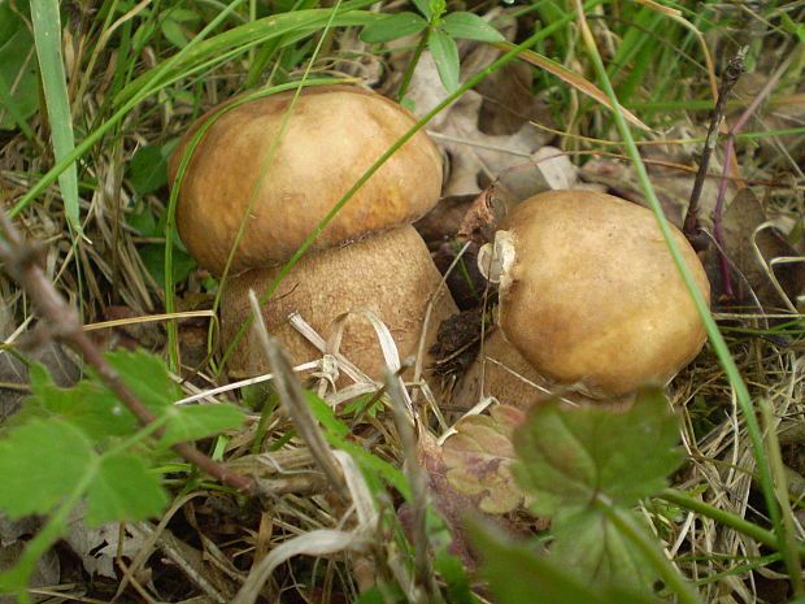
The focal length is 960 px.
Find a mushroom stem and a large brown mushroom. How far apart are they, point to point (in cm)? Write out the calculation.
Mushroom stem: pixel (338, 292), depth ~ 32.8 cm
Large brown mushroom: pixel (299, 208), depth ~ 29.7 cm
Difference in the image plane ~ 2.8 cm
Depth difference = 32.8 - 29.7 = 3.1 cm
Straight-line distance = sqrt(difference in the image plane**2 + depth difference**2) = sqrt(2.8**2 + 3.1**2) = 4.2 cm
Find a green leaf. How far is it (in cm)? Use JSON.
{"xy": [596, 453], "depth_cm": 21.8}
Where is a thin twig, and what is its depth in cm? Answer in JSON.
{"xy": [723, 182], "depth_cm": 35.5}
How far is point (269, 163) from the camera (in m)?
0.293
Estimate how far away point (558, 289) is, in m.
0.279
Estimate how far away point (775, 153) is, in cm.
43.2
